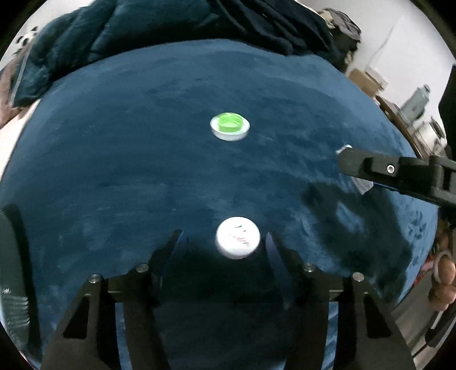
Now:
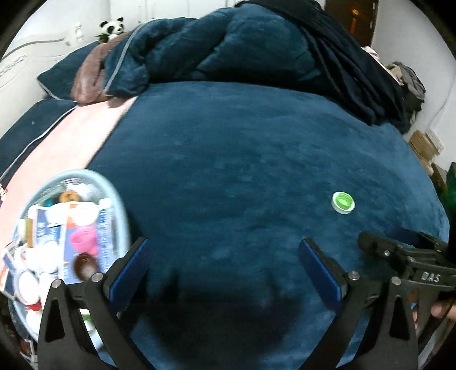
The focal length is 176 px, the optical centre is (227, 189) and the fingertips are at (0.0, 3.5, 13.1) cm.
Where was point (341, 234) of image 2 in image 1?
[228, 167]
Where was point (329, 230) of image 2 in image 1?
[208, 166]
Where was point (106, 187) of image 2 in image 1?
out of view
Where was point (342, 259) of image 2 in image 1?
[235, 207]
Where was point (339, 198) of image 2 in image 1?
[221, 122]
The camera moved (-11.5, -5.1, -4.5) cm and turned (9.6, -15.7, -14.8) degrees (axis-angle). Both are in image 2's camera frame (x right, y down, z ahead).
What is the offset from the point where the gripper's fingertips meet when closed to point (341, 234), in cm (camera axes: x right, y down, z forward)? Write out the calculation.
Same point in image 1: (228, 167)
Lens distortion: too large to triangulate
Estimated depth ≈ 21.3 cm
Right of the camera ≈ 16.7 cm
Down from the camera ≈ 6.5 cm
Offset = (right, down, depth) - fingertips = (16.7, 6.5, 21.3) - (0.0, 3.5, 13.1) = (16.7, 3.0, 8.2) cm
Between the fingers? no
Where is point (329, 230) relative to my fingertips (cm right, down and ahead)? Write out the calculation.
Same point in image 1: (208, 166)
Lens distortion: too large to triangulate
Estimated depth ≈ 21.8 cm
Right of the camera ≈ 14.7 cm
Down from the camera ≈ 5.9 cm
Offset = (right, down, depth) - fingertips = (14.7, 5.9, 21.8) - (0.0, 3.5, 13.1) = (14.7, 2.4, 8.7) cm
Between the fingers? no
